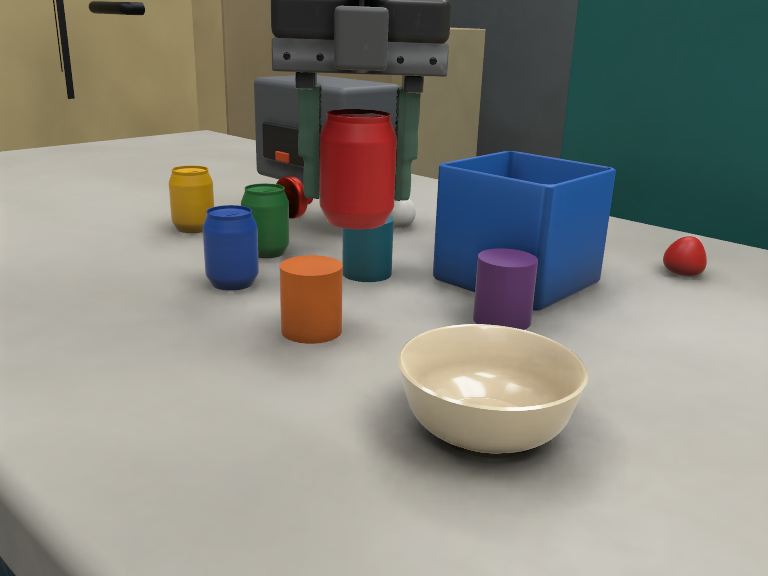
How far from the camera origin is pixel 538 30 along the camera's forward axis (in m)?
4.40

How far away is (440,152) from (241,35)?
1899 millimetres

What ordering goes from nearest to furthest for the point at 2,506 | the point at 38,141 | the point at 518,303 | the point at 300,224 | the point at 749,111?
1. the point at 2,506
2. the point at 518,303
3. the point at 300,224
4. the point at 749,111
5. the point at 38,141

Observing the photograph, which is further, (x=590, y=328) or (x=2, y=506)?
(x=590, y=328)

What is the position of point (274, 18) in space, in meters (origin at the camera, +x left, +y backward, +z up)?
(0.067, -0.447, 0.166)

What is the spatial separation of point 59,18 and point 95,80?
0.661 ft

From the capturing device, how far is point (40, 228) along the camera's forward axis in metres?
0.88

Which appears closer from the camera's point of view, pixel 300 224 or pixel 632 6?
pixel 300 224

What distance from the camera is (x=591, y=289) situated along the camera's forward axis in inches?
29.11

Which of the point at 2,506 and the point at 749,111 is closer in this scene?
the point at 2,506

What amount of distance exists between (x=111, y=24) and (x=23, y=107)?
0.38m

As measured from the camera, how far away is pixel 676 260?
2.538 ft

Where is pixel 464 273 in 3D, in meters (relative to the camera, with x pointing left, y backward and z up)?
(-0.080, -0.719, 0.014)

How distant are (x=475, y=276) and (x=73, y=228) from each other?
0.50m

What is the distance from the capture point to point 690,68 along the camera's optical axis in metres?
1.07

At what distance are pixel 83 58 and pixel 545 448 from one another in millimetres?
2191

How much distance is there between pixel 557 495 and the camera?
1.370 feet

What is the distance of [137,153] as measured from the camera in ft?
4.43

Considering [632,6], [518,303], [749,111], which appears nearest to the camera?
[518,303]

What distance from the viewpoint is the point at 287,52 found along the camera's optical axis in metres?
0.45

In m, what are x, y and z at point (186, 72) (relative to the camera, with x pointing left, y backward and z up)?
(0.677, -2.493, 0.739)

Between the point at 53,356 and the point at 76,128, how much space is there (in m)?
1.92

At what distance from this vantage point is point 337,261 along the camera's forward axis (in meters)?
0.61
